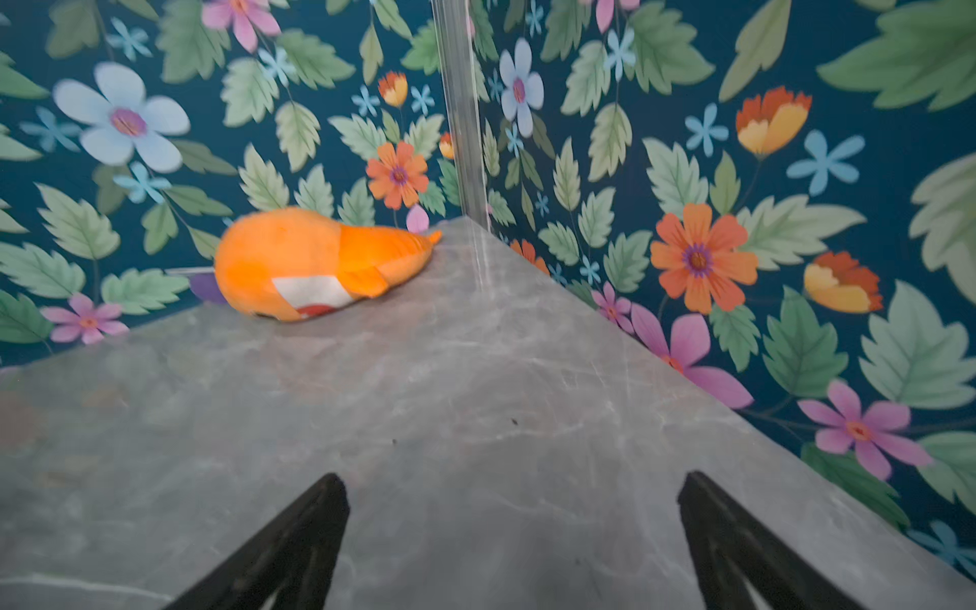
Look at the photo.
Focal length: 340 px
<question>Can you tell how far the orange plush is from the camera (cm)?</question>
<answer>30.7</answer>
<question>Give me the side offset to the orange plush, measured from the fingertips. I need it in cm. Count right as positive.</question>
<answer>-17.4</answer>
